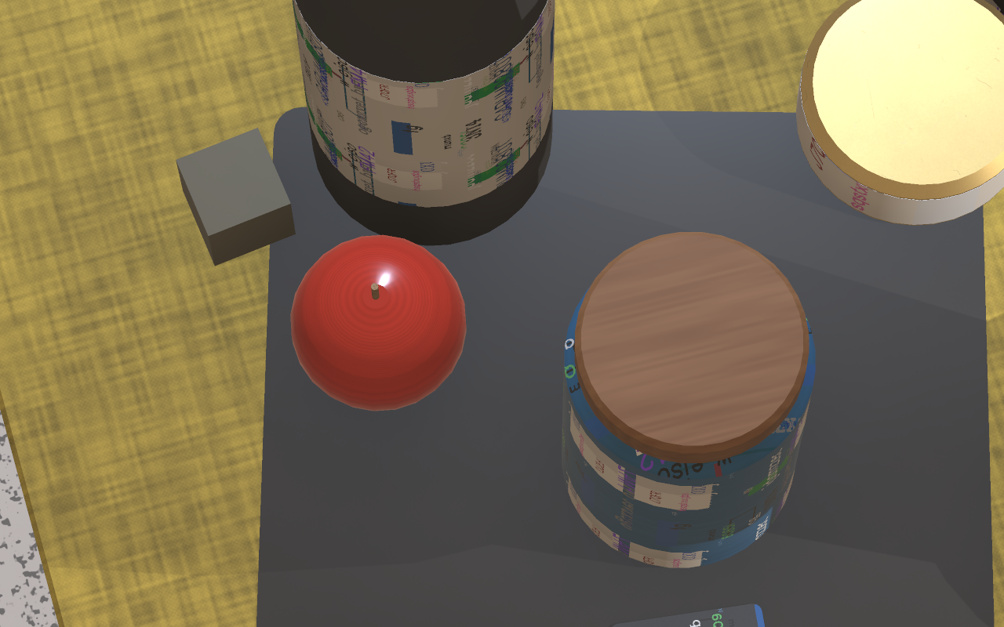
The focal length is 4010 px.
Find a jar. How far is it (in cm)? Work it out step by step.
Position in the image: (685, 399)
Endpoints: (563, 396), (809, 403)
Span in the image = √((809 - 563)² + (403 - 396)²) = 246 px
Actual span ≈ 8.0 cm
Distance from the camera = focal length · actual span / span in the image = 4010 · 8.0 / 246 = 130.4 cm
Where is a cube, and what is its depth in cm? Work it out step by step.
Position in the image: (236, 197)
Endpoints: (215, 144), (257, 248)
Span in the image = √((257 - 215)² + (248 - 144)²) = 112 px
Actual span ≈ 4.2 cm
Distance from the camera = focal length · actual span / span in the image = 4010 · 4.2 / 112 = 150.4 cm
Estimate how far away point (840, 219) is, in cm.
145.6
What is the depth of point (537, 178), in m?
1.45
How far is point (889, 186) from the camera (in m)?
1.43
